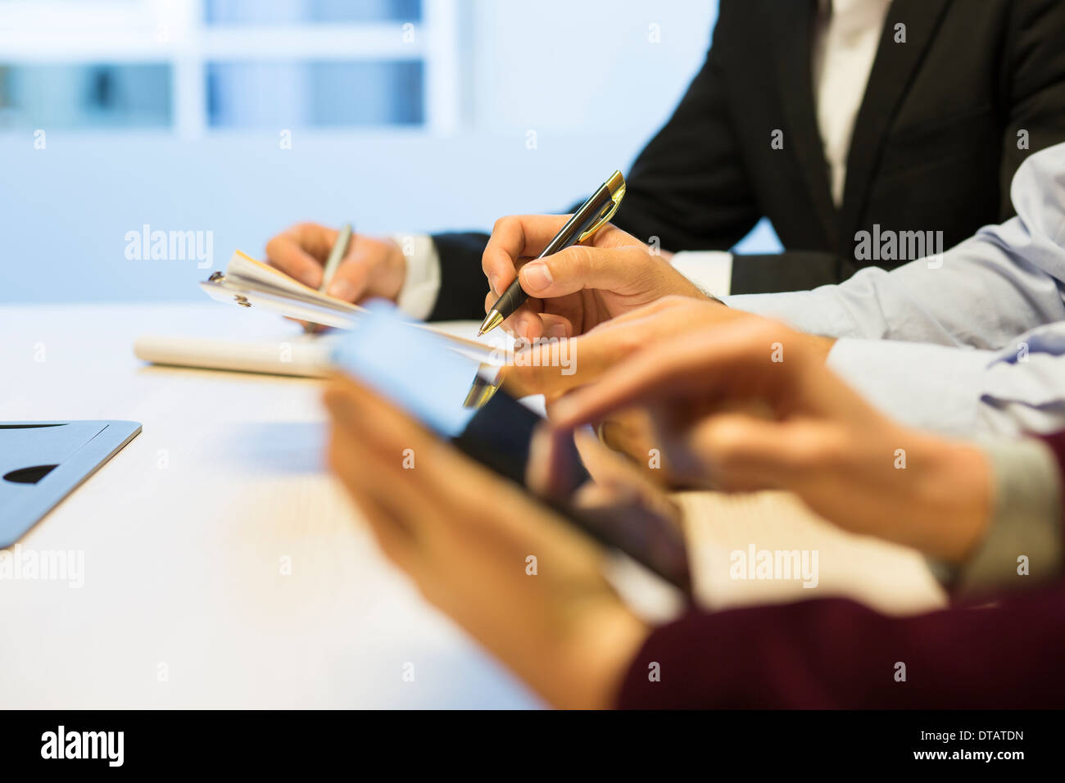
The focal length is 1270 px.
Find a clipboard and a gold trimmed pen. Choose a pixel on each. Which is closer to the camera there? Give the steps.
Clipboard: pixel (315, 304), depth ≈ 70.4 cm
Gold trimmed pen: pixel (560, 242), depth ≈ 79.8 cm
Compare the depths: 70.4 < 79.8
Answer: clipboard
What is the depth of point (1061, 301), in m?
0.85
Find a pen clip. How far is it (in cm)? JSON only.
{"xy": [608, 208], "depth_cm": 80.7}
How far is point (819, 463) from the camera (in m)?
0.45
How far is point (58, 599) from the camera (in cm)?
52.9
